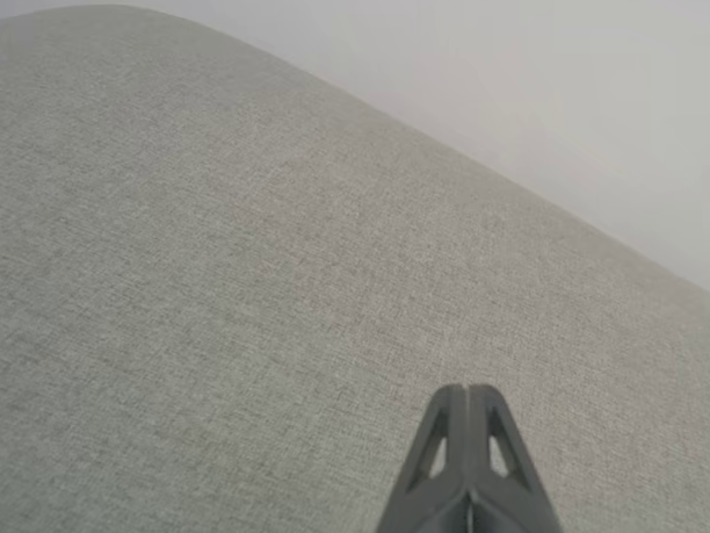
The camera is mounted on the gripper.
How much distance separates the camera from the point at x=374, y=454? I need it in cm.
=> I'd say 20 centimetres.
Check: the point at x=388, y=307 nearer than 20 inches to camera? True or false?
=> True
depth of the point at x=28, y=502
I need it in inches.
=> Estimated at 7 inches.
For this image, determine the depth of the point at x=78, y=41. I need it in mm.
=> It's 374 millimetres away.
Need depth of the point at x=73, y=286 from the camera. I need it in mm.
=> About 222 millimetres from the camera.
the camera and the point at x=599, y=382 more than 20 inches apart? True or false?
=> False
